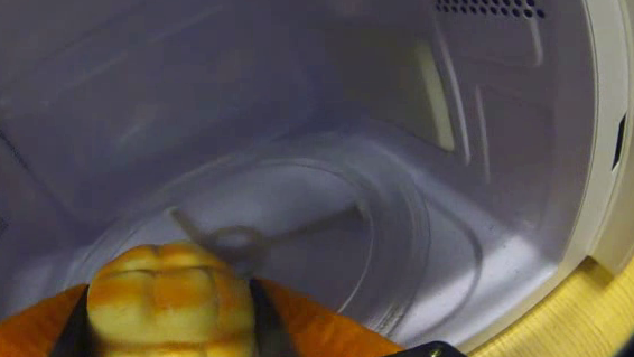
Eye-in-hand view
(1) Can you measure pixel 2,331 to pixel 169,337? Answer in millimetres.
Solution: 53
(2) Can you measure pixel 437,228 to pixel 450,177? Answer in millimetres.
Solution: 29
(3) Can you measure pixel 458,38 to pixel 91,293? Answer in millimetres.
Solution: 170
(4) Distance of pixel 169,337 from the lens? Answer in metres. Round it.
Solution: 0.10
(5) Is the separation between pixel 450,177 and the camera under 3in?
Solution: no
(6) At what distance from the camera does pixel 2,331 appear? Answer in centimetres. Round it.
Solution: 7
